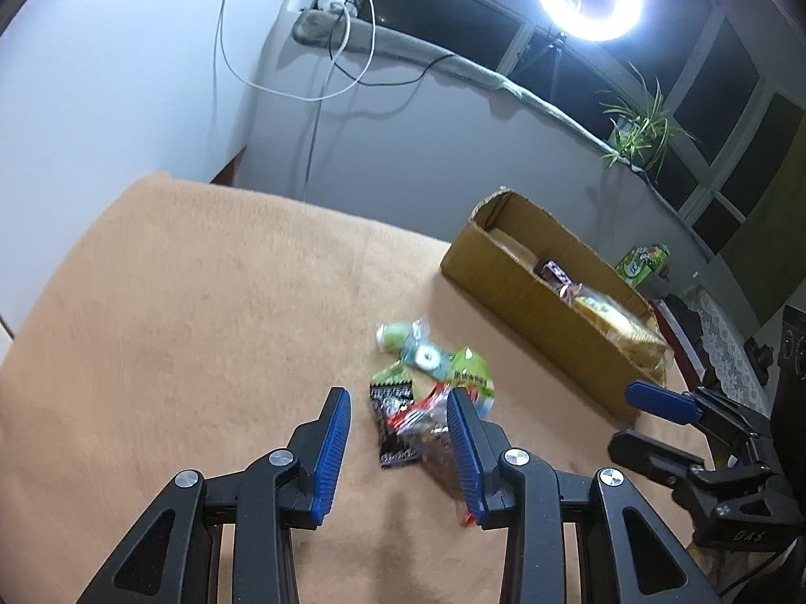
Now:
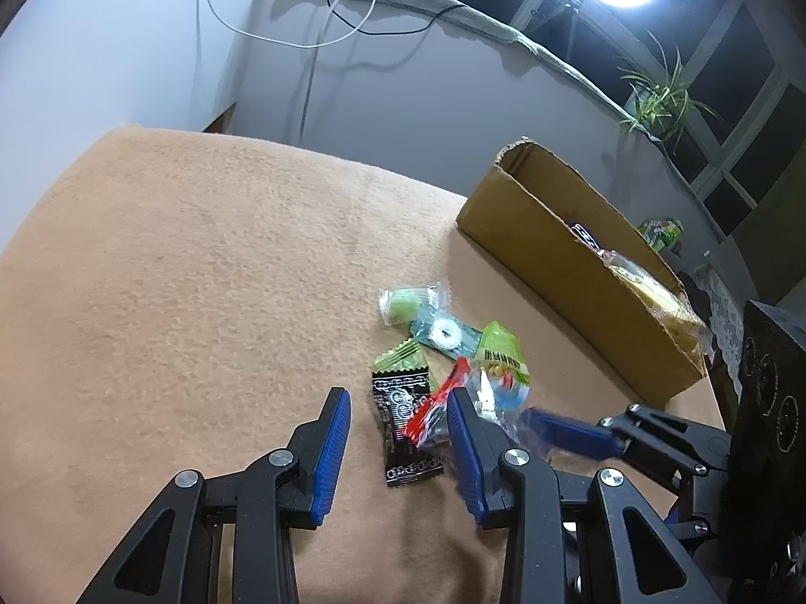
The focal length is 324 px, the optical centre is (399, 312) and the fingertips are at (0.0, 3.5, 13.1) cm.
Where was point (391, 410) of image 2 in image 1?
[383, 411]
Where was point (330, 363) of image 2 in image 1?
[340, 379]
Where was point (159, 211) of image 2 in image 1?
[198, 256]
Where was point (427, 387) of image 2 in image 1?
[411, 396]
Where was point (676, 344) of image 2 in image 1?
[632, 362]
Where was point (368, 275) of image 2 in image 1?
[368, 313]
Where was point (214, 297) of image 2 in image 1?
[251, 329]
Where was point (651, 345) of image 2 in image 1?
[607, 364]
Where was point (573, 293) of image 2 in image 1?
[538, 324]
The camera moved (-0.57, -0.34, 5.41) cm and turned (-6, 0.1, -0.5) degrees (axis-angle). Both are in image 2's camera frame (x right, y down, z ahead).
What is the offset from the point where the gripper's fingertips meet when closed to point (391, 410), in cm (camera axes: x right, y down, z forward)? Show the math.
Match in image 1: (383, 411)
Lens distortion: small
Corrected for the turn = (383, 411) rotated by (6, -0.1, 0.5) degrees = (382, 375)
Disparity in y = 375 - 410 = -35 px
Pixels from centre = 375 - 312 = 63 px
Depth = (focal length · move down - pixels from centre · move ahead) / disparity = (324 · (-0.34) - 63 · 5.41) / (-35) = (-110.16 - 340.83) / (-35) = -450.99 / (-35) = 12.9 cm
Right of the camera = (x - centre x) · depth / focal length = (391 - 399) · 12.9 / 324 = -0.3 cm
Down from the camera = (y - centre y) · depth / focal length = (410 - 312) · 12.9 / 324 = 3.9 cm
Offset = (right, down, depth) - fingertips = (-0.3, 3.9, 12.9) - (0.0, 3.5, 13.1) = (-0.3, 0.4, -0.2) cm
Between the fingers? yes
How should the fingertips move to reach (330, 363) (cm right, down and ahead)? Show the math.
Match in image 1: (340, 379)
Lens distortion: small
Corrected for the turn = (340, 379) rotated by (6, -0.1, 0.5) degrees = (340, 344)
Disparity in y = 344 - 363 = -19 px
Pixels from centre = 344 - 312 = 32 px
Depth = (focal length · move down - pixels from centre · move ahead) / disparity = (324 · (-0.34) - 32 · 5.41) / (-19) = (-110.16 - 173.12) / (-19) = -283.28 / (-19) = 14.9 cm
Right of the camera = (x - centre x) · depth / focal length = (330 - 399) · 14.9 / 324 = -3.2 cm
Down from the camera = (y - centre y) · depth / focal length = (363 - 312) · 14.9 / 324 = 2.3 cm
Offset = (right, down, depth) - fingertips = (-3.2, 2.3, 14.9) - (0.0, 3.5, 13.1) = (-3.2, -1.2, 1.8) cm
Between the fingers? no
